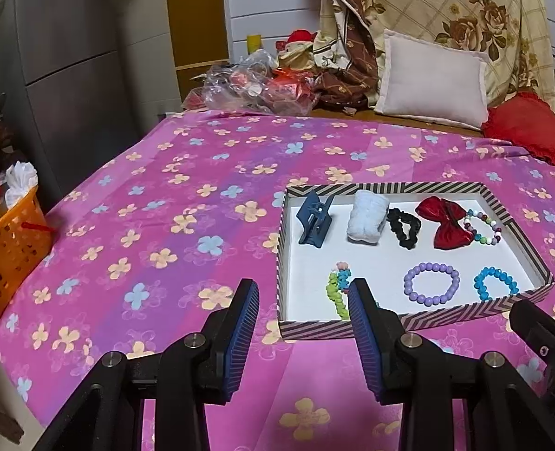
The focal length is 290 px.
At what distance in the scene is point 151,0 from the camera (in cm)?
107.7

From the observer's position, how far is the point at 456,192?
1.287 ft

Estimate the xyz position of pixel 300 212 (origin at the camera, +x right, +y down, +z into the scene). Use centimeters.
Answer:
(2.7, -1.6, 34.3)

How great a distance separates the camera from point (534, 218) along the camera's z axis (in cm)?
34.3

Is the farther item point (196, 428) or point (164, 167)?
point (164, 167)

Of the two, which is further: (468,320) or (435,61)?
(435,61)

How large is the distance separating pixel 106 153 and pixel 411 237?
4.504 ft

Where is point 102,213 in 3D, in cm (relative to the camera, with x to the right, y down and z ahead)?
(-34.5, -2.0, 48.4)

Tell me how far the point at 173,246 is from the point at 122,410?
0.36 m

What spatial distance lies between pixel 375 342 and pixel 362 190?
0.32 meters

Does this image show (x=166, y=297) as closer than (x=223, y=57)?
Yes

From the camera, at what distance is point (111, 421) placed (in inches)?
1.85

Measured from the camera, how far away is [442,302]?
0.27m

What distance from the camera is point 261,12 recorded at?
0.98 m

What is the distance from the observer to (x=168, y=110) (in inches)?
59.06

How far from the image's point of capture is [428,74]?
0.77m

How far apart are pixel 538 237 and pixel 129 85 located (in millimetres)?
1973

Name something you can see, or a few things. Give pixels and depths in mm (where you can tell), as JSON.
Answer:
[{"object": "white fluffy scrunchie", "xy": [367, 219], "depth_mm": 339}, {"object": "red velvet bow", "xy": [443, 223], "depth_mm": 344}, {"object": "black scrunchie", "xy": [404, 228], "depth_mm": 367}, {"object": "multicoloured bead bracelet", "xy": [485, 228]}]
